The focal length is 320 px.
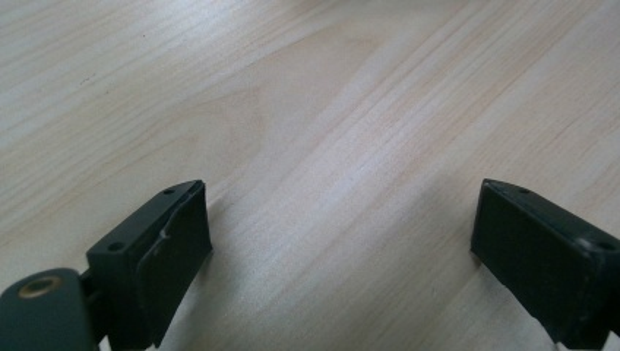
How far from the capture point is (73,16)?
13.6 cm

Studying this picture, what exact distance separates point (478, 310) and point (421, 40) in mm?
104

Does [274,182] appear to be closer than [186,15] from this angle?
Yes

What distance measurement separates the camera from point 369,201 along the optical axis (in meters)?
0.107

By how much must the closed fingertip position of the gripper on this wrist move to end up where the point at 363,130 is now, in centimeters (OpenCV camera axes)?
(1.0, -2.4, 0.3)

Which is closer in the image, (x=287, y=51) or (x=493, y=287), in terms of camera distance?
(x=493, y=287)

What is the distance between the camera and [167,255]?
68 millimetres

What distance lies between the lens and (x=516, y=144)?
0.115m

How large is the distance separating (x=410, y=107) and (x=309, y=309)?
8.0 centimetres

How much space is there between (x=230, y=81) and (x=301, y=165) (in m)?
0.046

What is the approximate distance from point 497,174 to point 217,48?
0.385 ft

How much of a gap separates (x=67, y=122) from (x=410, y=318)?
136mm

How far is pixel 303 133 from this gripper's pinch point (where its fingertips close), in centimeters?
2.6

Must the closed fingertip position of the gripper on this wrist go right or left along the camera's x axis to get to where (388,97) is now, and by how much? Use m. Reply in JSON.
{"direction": "right", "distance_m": 0.020}

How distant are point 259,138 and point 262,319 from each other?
6.0 cm

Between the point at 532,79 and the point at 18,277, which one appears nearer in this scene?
the point at 18,277

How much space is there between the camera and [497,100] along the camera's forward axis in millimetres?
122

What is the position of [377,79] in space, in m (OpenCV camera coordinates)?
(0.027, -0.038, 0.125)

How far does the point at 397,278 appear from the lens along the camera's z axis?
0.321 feet

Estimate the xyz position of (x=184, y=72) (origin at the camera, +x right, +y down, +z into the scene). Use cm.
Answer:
(-5.0, -4.1, 12.5)

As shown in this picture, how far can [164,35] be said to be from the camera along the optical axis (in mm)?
132

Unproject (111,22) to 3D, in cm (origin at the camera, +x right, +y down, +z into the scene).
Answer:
(-8.5, -6.6, 13.5)

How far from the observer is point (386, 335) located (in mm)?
92

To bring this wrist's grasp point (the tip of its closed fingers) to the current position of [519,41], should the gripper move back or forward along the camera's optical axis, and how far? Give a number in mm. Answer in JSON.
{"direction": "forward", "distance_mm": 19}

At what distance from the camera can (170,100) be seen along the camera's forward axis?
0.395 feet
